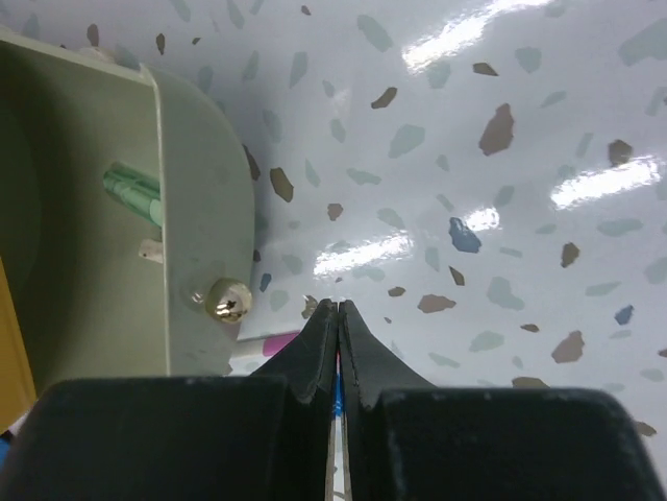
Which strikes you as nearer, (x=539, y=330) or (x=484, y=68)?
(x=484, y=68)

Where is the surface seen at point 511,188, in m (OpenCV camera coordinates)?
(0.079, -0.032, 0.190)

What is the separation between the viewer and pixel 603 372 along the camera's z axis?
0.698ft

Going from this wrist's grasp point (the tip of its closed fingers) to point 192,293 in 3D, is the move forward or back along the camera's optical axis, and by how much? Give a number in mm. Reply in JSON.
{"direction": "forward", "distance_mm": 34}

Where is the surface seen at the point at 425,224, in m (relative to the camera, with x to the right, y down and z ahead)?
(0.043, -0.017, 0.213)

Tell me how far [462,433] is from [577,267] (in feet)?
0.633

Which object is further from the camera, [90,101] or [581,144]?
[90,101]

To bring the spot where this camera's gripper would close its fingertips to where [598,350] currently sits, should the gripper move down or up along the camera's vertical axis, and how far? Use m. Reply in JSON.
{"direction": "down", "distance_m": 0.030}

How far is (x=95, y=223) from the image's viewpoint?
269mm

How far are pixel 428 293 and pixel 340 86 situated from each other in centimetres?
11.9

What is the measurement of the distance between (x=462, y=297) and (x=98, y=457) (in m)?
0.210

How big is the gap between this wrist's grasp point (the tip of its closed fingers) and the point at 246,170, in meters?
0.085

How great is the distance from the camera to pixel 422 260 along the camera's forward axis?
22.2 cm

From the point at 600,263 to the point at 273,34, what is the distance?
0.190 m

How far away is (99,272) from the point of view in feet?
0.912

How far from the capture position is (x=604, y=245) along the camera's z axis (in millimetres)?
186

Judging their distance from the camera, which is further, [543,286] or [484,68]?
[543,286]

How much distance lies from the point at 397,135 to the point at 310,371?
0.145 meters

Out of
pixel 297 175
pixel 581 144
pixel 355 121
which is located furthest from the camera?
pixel 297 175

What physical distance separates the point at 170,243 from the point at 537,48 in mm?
164

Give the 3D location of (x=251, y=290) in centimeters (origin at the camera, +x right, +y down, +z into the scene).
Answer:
(-6.1, 2.3, 27.7)

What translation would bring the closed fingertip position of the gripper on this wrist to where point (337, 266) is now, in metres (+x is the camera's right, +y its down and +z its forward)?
(-0.001, -0.012, 0.094)

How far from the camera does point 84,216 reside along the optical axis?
0.266 m

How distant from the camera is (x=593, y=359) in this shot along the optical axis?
0.212 metres

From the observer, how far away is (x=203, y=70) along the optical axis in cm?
21.9

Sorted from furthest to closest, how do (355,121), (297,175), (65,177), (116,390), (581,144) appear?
(65,177)
(297,175)
(355,121)
(581,144)
(116,390)

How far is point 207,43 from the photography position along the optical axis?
0.693ft
